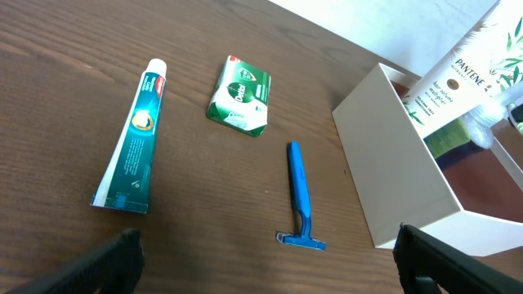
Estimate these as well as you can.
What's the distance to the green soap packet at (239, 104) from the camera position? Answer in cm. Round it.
25 centimetres.
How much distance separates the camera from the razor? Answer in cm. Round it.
22 centimetres.
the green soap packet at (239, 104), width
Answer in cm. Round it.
5 centimetres.
